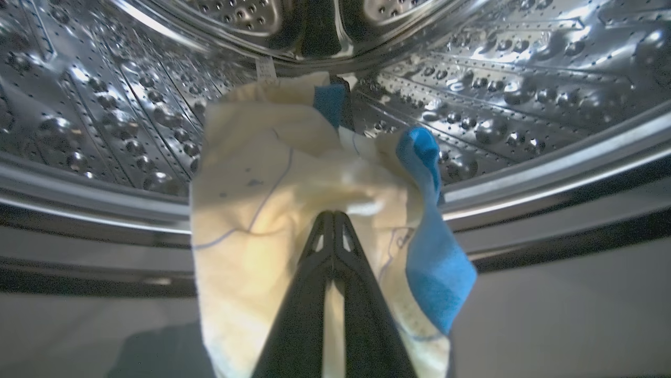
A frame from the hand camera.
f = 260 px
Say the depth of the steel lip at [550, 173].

0.110 metres

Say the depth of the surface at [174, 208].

0.151 metres

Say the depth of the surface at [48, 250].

0.101 metres

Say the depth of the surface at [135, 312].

0.108 metres

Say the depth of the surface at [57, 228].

0.108 metres

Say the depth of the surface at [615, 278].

0.080 metres

